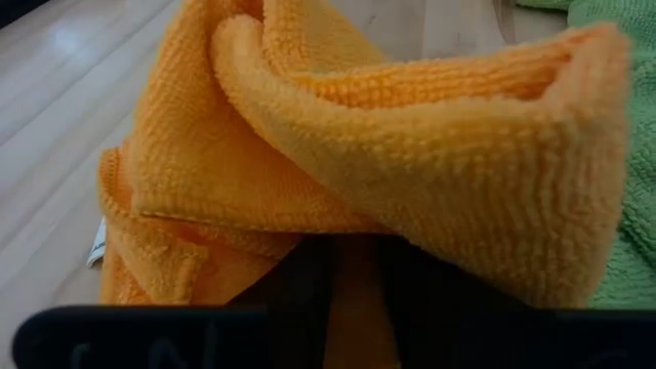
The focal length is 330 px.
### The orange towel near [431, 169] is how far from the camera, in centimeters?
5.7 cm.

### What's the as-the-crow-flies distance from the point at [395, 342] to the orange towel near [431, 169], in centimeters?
5.7 cm.

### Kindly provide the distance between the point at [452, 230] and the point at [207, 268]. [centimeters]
6.4 cm.

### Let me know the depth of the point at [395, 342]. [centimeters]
9.1 cm.

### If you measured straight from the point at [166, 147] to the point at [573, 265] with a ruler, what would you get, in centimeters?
9.0 cm.

